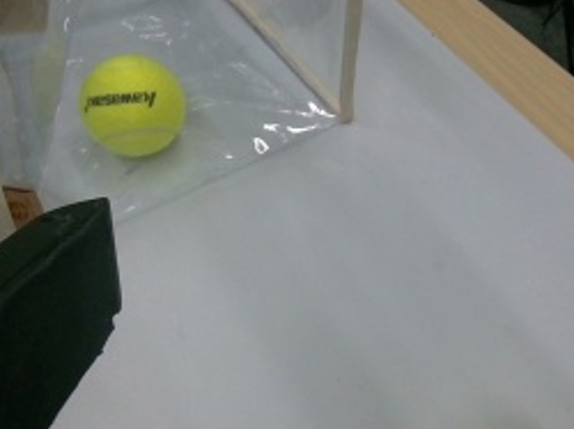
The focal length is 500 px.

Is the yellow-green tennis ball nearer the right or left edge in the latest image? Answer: Left.
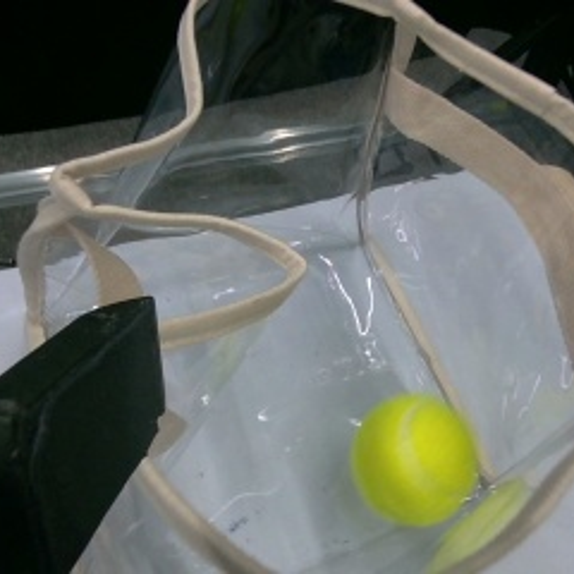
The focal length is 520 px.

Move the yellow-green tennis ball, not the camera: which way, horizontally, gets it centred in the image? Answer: Left.
